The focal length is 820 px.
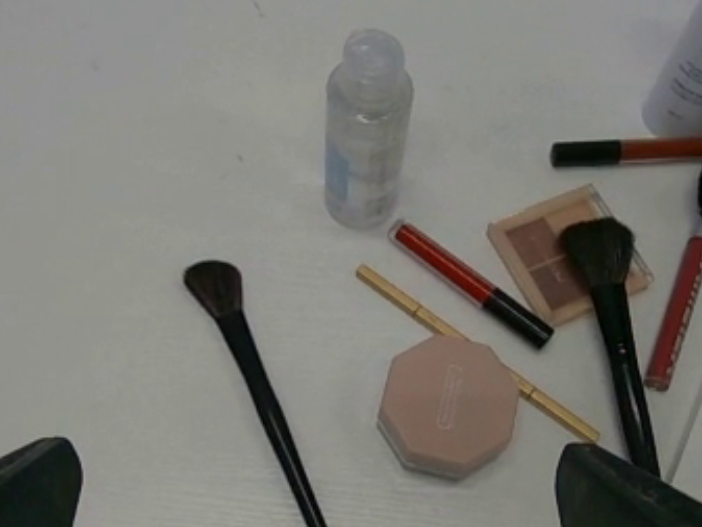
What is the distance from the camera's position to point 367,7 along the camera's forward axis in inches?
21.06

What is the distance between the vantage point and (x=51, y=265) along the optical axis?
439 millimetres

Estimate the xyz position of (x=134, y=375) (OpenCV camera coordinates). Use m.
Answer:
(-0.110, 0.057, 0.409)

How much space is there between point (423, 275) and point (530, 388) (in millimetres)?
83

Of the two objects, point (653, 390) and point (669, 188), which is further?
point (669, 188)

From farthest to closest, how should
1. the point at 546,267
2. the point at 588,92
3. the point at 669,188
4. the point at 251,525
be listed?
the point at 588,92, the point at 669,188, the point at 546,267, the point at 251,525

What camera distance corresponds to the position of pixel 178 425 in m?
0.397

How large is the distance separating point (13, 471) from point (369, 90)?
0.897ft

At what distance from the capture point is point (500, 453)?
379mm

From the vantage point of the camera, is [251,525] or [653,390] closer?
[251,525]

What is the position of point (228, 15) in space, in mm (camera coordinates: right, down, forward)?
(-77, -153, 528)

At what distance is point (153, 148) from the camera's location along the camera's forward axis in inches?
18.81

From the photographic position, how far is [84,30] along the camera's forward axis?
0.519 m

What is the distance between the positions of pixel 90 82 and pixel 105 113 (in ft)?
0.085

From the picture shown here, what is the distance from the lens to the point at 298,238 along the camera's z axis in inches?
17.76

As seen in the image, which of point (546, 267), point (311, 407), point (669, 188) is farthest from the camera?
point (669, 188)

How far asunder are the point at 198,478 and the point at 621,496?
30.1cm

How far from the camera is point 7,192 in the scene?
461 mm

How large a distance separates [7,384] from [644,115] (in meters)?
0.391

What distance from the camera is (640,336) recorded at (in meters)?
0.428

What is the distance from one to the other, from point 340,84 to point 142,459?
199mm

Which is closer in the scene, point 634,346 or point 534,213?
point 634,346

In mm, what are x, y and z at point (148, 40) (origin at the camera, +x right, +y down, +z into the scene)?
(-124, -135, 517)
